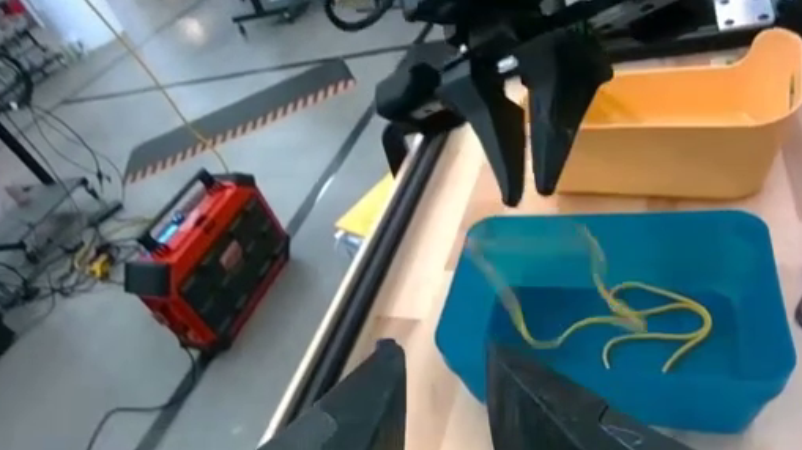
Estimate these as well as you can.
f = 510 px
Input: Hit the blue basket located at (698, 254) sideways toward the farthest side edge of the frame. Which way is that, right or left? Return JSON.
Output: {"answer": "left"}
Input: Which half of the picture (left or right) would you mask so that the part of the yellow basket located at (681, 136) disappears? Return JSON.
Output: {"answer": "right"}
